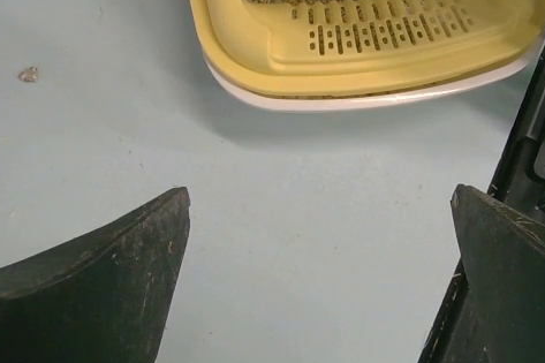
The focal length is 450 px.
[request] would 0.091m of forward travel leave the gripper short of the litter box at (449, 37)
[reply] yes
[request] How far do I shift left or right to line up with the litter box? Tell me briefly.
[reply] For the litter box: 0.091m to the right.
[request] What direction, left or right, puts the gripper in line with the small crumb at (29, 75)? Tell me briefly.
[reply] From what I can see, left.
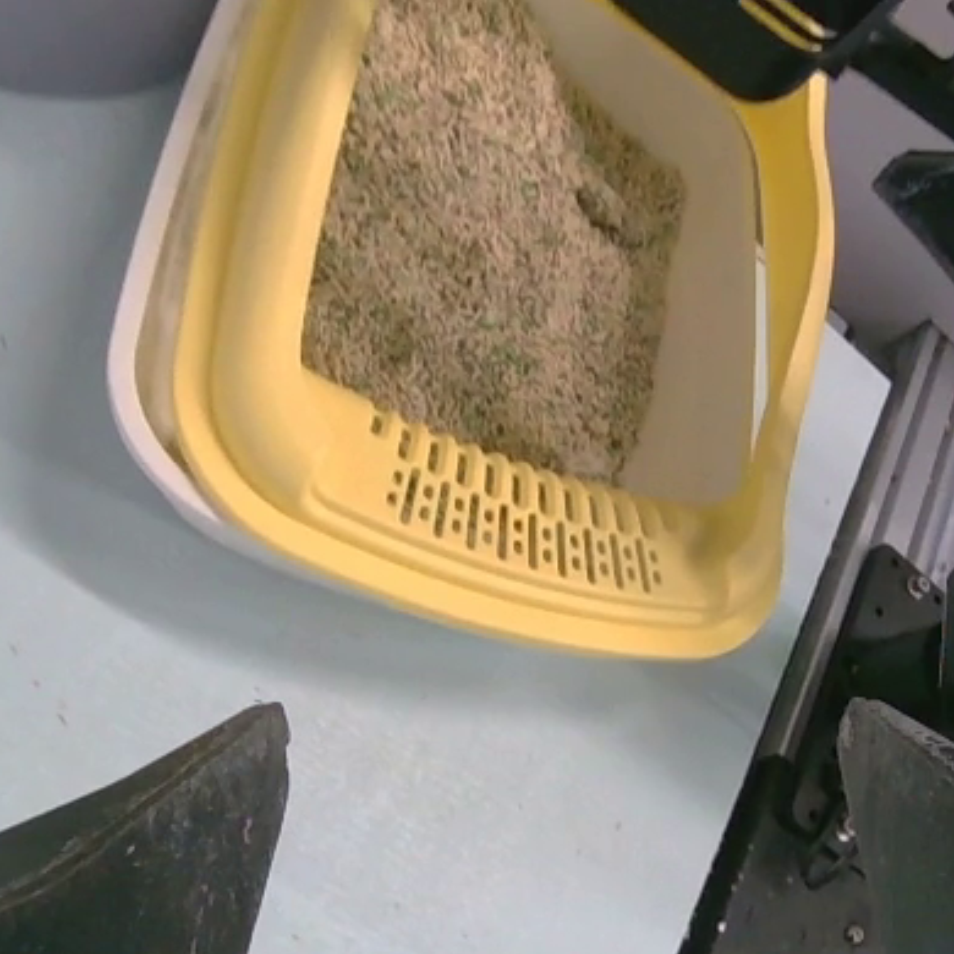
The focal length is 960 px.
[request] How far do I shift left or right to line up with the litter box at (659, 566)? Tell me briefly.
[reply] For the litter box at (659, 566): 0.038m to the right.
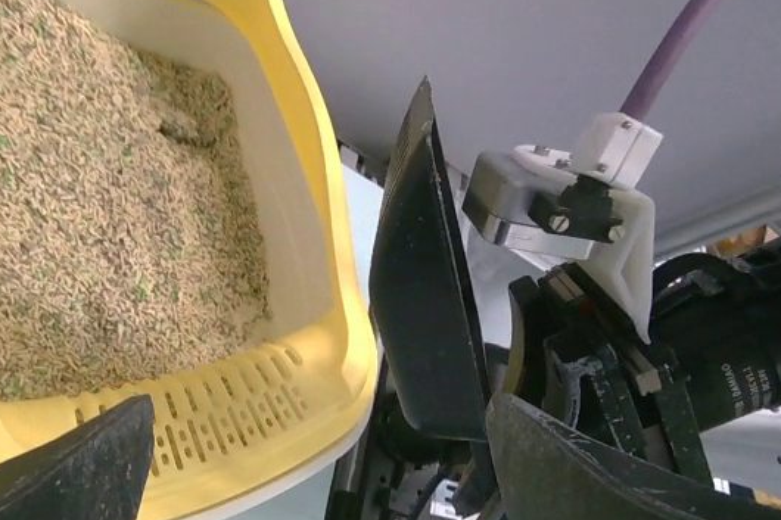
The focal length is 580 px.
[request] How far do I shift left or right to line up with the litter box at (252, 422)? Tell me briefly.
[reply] For the litter box: 0.040m to the left.
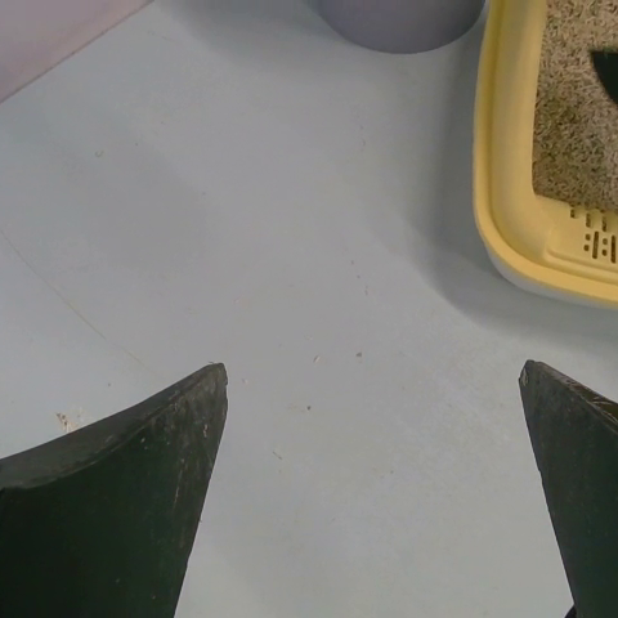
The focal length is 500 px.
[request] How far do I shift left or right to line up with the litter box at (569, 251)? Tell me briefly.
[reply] For the litter box: 0.134m to the right.
